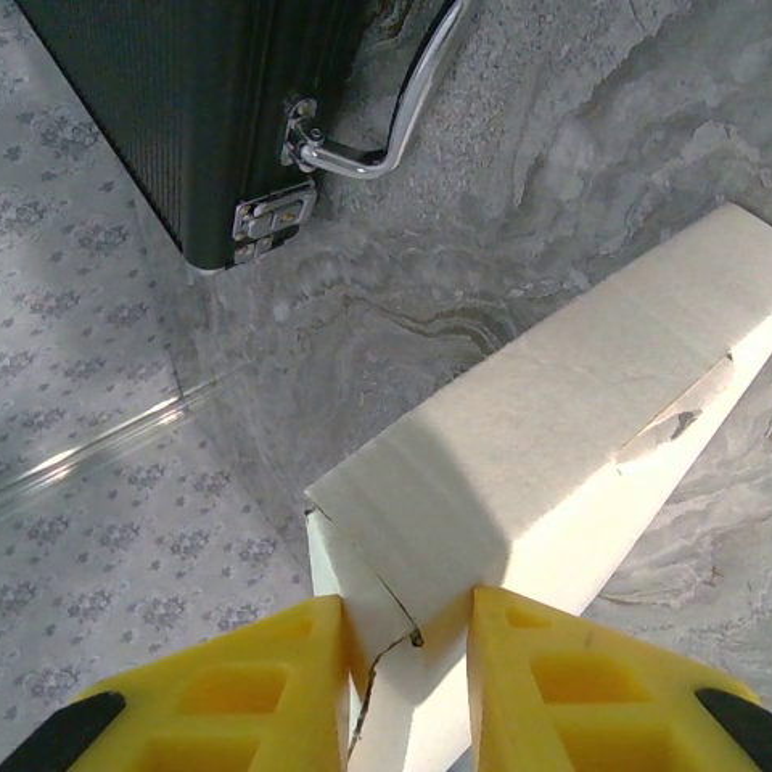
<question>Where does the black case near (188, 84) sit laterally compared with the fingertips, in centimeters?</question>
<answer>left: 7.5 cm</answer>
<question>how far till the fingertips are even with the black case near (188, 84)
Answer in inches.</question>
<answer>~6.7 in</answer>
